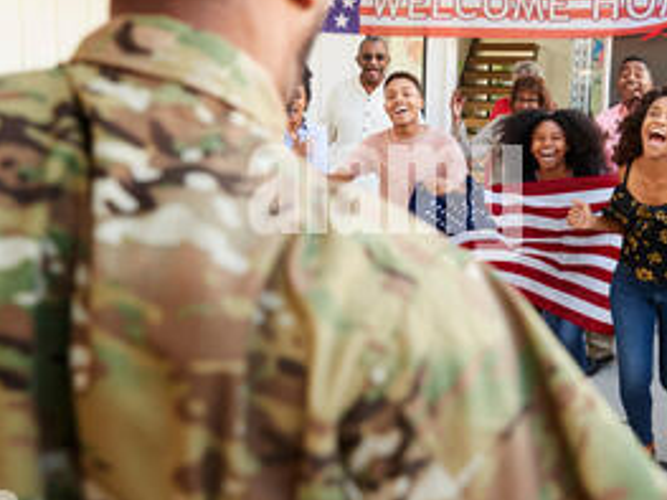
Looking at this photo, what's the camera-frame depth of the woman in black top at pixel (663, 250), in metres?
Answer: 3.922 m.
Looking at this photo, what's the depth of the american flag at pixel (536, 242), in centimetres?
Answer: 464.7 cm.
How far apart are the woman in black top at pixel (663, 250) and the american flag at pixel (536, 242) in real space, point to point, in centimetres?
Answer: 82.1 cm.
